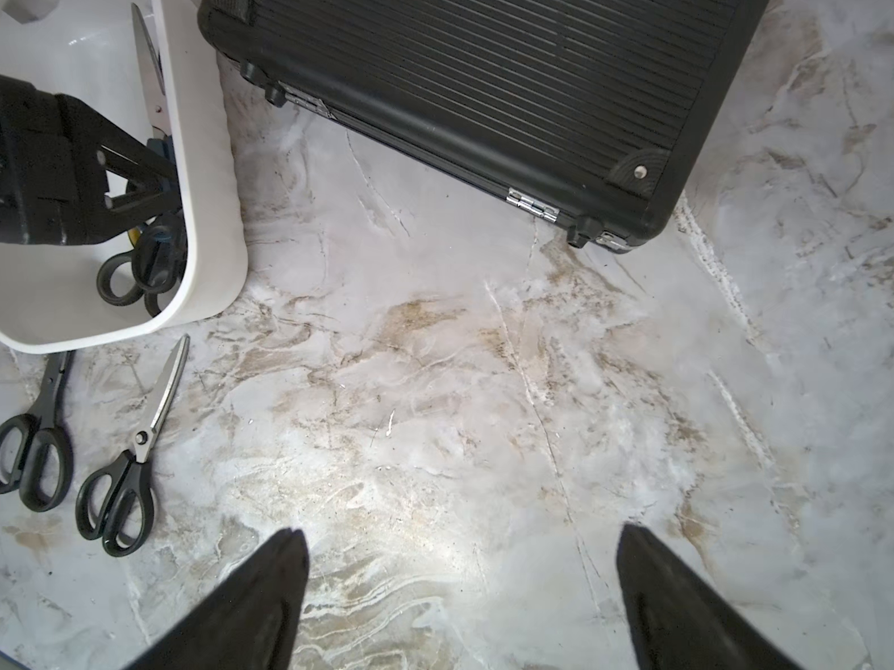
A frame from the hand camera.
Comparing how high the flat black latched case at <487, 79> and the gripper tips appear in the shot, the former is higher.
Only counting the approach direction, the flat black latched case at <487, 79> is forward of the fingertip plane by 17.8 centimeters.
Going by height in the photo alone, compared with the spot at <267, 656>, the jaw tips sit higher.
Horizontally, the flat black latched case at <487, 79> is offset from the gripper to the right.
